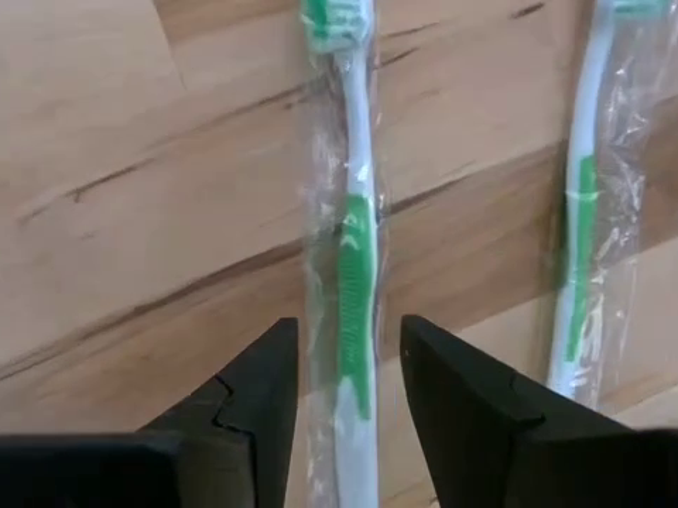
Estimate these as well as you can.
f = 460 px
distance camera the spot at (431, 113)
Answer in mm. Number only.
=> 124
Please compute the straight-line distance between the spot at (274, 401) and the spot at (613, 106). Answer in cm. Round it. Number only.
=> 13
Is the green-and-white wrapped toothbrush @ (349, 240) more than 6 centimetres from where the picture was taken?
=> Yes.
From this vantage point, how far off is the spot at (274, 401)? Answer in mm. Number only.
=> 69
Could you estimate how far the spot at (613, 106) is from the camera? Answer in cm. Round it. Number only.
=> 14
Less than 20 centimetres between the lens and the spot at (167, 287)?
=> Yes.
